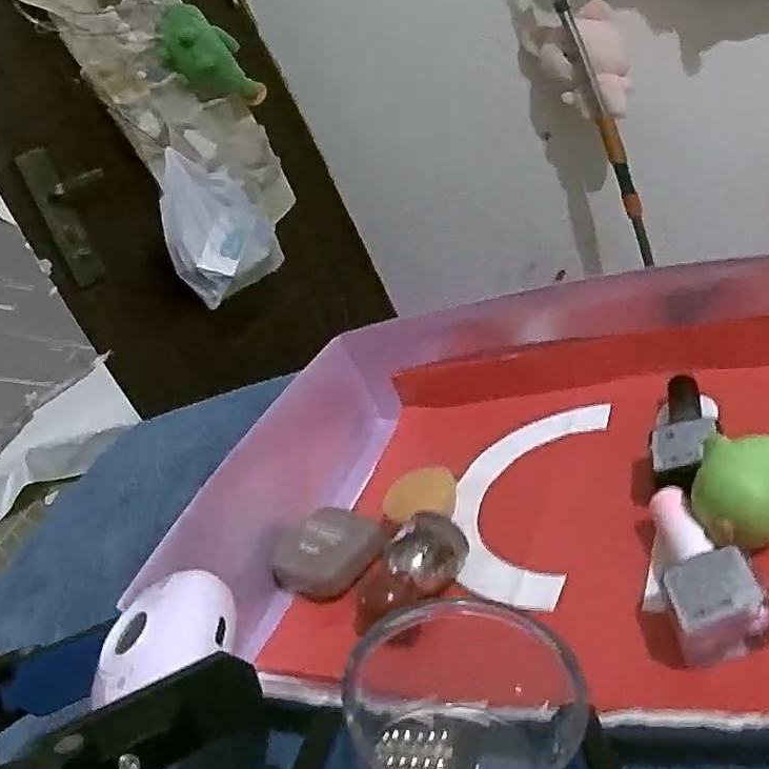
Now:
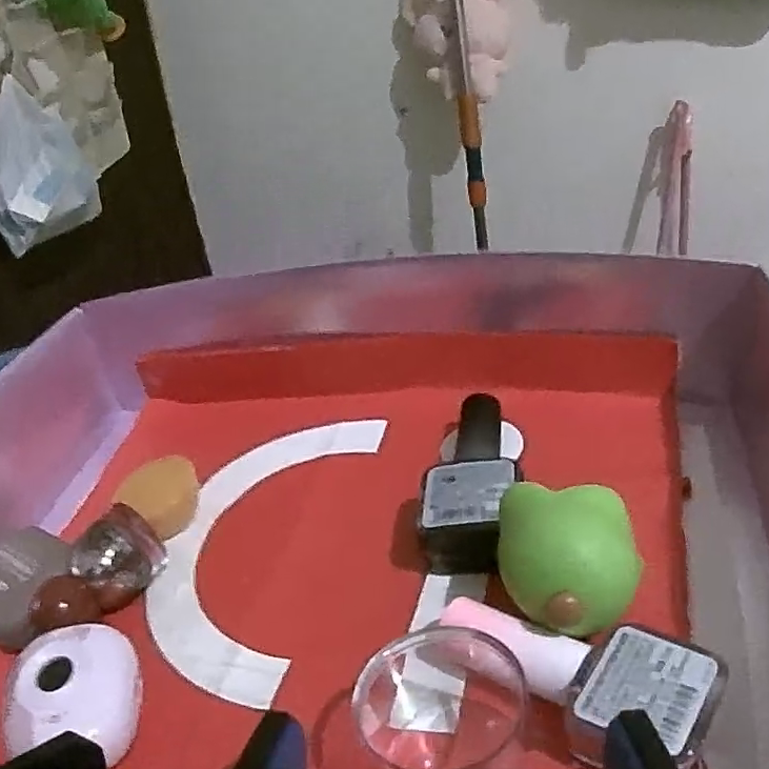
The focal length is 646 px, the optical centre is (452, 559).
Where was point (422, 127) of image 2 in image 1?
[567, 149]
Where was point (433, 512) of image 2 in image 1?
[662, 460]
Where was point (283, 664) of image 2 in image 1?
[561, 578]
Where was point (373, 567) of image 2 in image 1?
[620, 506]
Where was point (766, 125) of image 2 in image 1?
out of view
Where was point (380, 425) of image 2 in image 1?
[605, 407]
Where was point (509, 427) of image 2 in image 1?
[706, 398]
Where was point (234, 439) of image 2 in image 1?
[487, 429]
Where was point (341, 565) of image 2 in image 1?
[594, 508]
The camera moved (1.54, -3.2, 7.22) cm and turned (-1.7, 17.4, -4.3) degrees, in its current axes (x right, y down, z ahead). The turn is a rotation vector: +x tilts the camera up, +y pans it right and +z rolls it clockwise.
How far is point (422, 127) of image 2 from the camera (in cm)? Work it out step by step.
In image 1: (567, 149)
Lens distortion: too large to triangulate
Estimated depth ≈ 106.9 cm
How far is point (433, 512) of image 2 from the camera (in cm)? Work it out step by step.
In image 1: (662, 460)
Lens distortion: too large to triangulate
Estimated depth ≈ 20.2 cm
